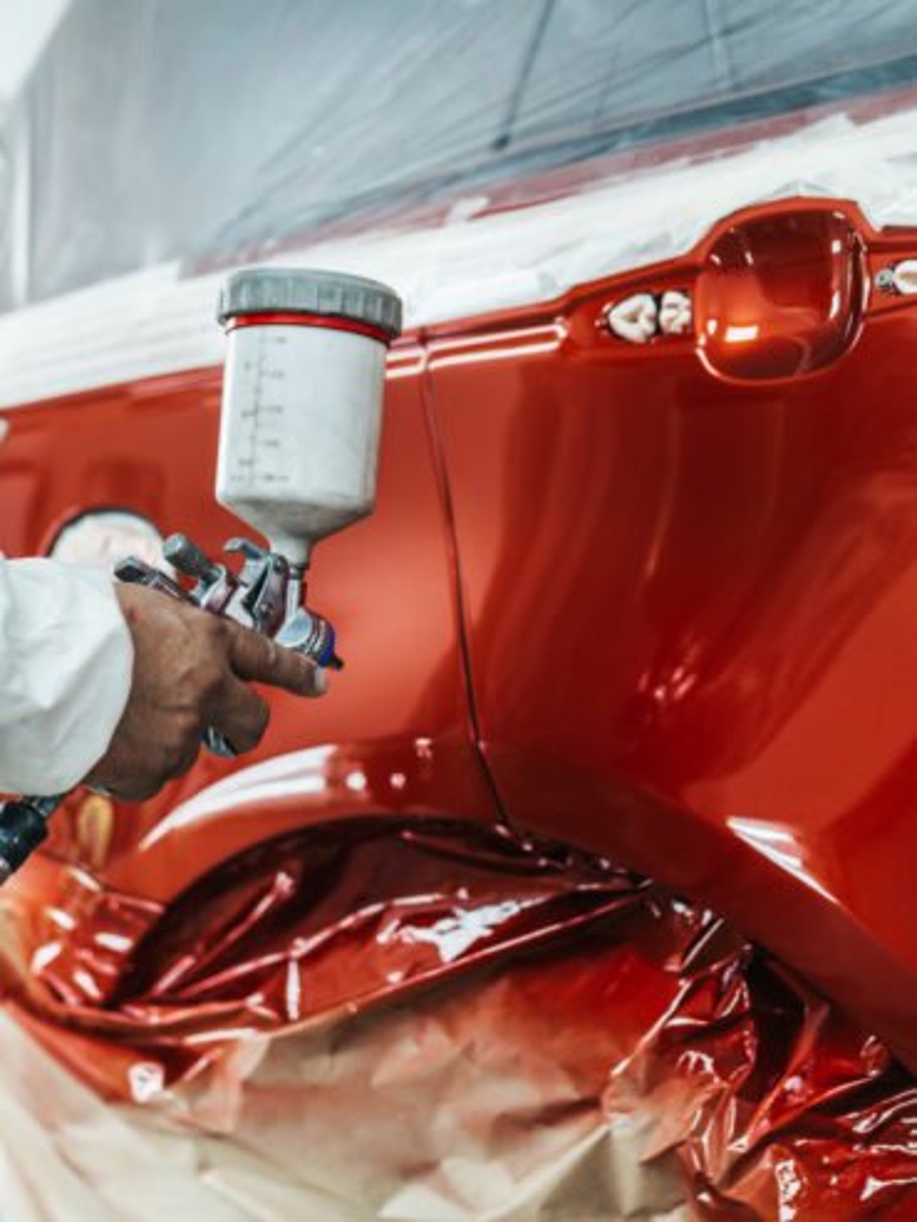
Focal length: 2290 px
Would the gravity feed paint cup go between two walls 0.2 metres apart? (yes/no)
Yes.

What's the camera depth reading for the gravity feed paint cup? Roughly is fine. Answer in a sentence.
The range from the camera to the gravity feed paint cup is 1.3 metres.

